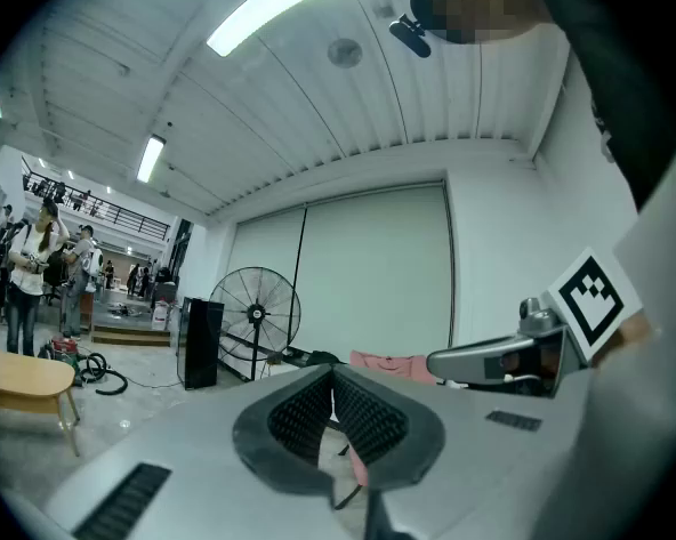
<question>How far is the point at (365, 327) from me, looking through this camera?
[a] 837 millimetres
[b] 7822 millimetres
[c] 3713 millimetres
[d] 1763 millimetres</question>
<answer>[d] 1763 millimetres</answer>
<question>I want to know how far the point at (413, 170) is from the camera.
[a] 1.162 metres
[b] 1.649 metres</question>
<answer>[b] 1.649 metres</answer>
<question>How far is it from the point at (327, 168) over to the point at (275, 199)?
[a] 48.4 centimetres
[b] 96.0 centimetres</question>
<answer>[b] 96.0 centimetres</answer>
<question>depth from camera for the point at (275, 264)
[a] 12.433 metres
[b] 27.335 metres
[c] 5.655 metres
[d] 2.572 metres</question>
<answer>[d] 2.572 metres</answer>
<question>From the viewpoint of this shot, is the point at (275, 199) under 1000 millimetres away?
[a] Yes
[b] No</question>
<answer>[b] No</answer>
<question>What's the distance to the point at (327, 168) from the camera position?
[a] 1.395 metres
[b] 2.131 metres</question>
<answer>[b] 2.131 metres</answer>
